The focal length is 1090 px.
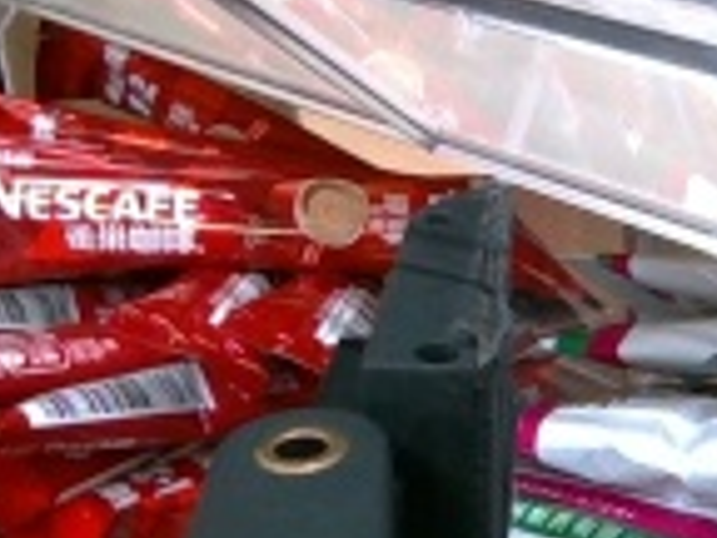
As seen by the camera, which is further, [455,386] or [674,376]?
[674,376]

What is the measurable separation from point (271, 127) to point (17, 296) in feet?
0.203

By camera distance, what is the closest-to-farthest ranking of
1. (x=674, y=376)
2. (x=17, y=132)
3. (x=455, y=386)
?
(x=455, y=386), (x=674, y=376), (x=17, y=132)

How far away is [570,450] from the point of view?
0.167 meters

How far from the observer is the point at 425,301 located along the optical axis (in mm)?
86

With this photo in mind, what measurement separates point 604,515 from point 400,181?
0.289 ft

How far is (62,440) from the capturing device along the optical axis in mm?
183

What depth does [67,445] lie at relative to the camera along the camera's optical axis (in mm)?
186

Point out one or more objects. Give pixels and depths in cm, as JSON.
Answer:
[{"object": "white sachets", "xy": [664, 515], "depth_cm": 15.8}, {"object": "red sachets", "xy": [67, 301], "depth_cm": 23.1}]

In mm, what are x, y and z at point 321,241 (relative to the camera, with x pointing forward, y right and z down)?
(208, -6, -5)

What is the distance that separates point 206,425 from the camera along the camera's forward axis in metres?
0.198

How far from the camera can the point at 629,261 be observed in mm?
191

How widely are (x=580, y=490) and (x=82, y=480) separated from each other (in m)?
0.085

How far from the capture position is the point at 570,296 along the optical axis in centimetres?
20.2

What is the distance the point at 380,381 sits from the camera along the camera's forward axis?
0.076 metres

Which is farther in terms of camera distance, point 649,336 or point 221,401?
point 221,401

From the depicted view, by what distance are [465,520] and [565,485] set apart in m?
0.106

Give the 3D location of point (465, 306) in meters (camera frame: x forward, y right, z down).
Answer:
(0.084, 0.008, 0.003)
